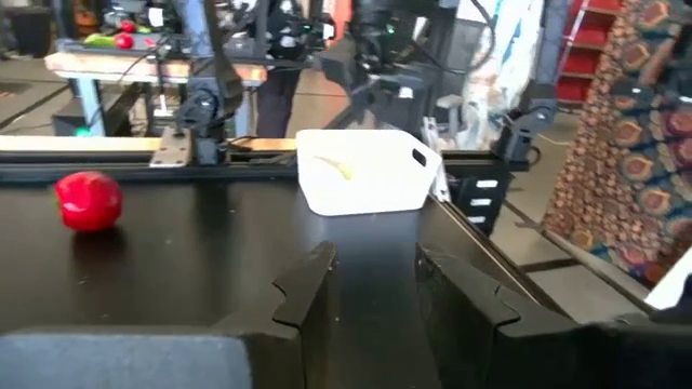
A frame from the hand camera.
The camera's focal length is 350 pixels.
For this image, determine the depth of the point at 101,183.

388 millimetres

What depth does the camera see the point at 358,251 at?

426 millimetres

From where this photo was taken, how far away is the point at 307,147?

543 millimetres

